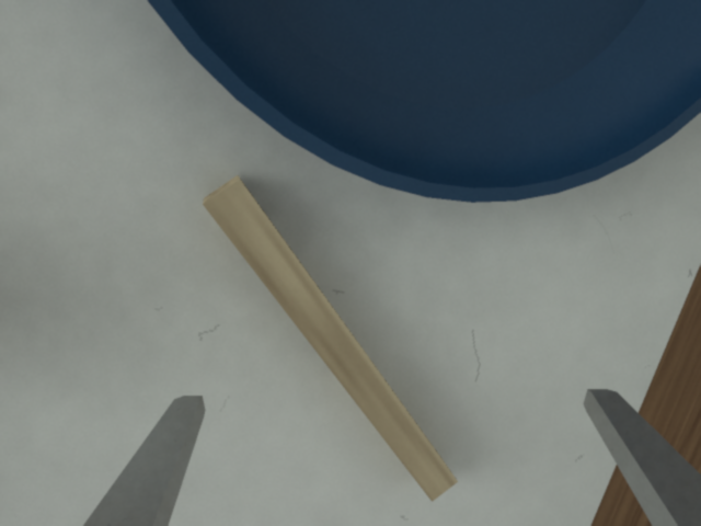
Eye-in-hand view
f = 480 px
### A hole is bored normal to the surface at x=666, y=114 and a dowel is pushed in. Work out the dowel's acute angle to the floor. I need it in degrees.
11°

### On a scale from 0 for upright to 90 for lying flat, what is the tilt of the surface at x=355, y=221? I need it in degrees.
90°

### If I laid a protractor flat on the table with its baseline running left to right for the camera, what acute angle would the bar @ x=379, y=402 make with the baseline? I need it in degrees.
57°

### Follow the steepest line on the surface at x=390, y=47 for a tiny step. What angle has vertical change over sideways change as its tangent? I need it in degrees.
0°

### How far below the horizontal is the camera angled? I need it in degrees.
69°

